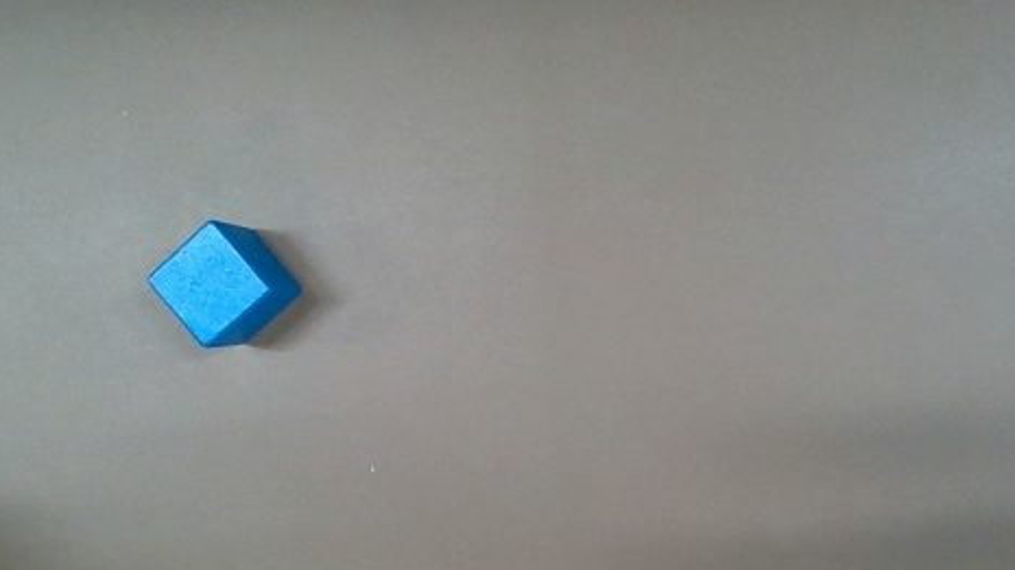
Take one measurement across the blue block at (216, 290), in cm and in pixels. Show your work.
Real size ≈ 6.3 cm
Edges: (180, 322), (268, 247)
Apparent size = √((268 - 180)² + (322 - 247)²) = 116 px
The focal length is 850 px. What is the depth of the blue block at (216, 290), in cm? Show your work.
Distance = focal length × real size / apparent size = 850 × 6.3 / 116 = 46.2 cm
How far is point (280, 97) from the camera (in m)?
0.472
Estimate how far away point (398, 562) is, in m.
0.500
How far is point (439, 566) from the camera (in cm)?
49.9
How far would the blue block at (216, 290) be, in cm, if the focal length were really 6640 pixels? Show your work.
Distance = focal length × real size / apparent size = 6640 × 6.3 / 116 = 360.6 cm
